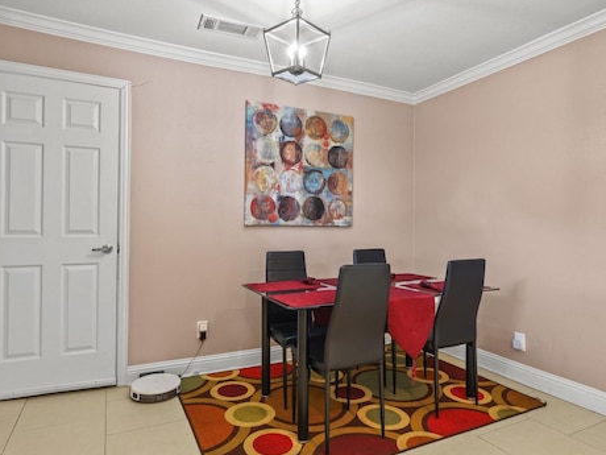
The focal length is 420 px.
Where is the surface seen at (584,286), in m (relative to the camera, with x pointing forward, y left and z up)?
(2.83, -1.91, -0.40)

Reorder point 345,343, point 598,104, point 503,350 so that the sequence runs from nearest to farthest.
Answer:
point 345,343 < point 598,104 < point 503,350

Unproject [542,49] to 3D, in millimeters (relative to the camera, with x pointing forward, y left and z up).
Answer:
(3116, -1773, 1316)

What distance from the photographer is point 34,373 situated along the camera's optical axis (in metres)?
2.92

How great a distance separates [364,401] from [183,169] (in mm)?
2184

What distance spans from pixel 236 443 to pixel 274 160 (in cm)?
225

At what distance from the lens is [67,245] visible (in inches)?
118

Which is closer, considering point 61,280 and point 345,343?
point 345,343

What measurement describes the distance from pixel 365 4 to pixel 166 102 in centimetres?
164

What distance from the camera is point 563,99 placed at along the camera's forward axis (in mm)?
2982

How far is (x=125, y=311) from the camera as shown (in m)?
3.15

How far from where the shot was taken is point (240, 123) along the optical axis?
3583 millimetres

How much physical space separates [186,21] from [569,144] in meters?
2.78

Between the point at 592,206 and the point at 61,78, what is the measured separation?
370 cm

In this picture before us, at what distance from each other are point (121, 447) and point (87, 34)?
8.93ft

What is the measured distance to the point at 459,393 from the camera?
9.77 ft

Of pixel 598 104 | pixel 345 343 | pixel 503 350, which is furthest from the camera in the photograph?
pixel 503 350

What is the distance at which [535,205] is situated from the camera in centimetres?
316

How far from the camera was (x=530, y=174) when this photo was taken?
10.5 ft

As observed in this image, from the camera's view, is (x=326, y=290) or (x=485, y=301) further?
(x=485, y=301)

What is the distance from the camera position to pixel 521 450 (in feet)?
7.39

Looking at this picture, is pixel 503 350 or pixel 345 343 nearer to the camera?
pixel 345 343

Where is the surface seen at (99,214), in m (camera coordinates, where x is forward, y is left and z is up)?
(3.08, 1.46, 0.09)
